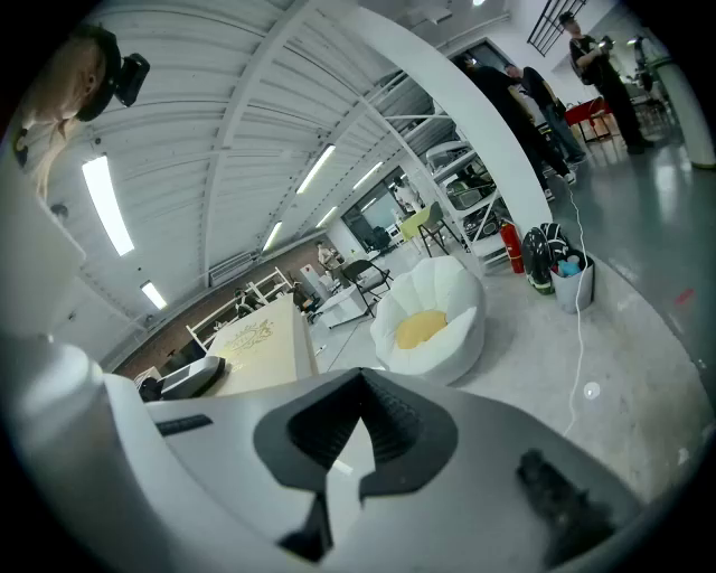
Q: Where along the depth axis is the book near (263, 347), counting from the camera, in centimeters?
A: roughly 16.0 cm
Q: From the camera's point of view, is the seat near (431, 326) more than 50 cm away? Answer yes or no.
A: yes
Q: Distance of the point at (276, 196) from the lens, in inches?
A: roughly 135.5 in
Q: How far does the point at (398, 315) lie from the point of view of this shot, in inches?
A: roughly 53.4 in
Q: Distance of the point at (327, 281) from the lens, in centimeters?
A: roughly 580.5 cm
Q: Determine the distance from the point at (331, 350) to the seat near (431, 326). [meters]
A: roughly 1.727 m
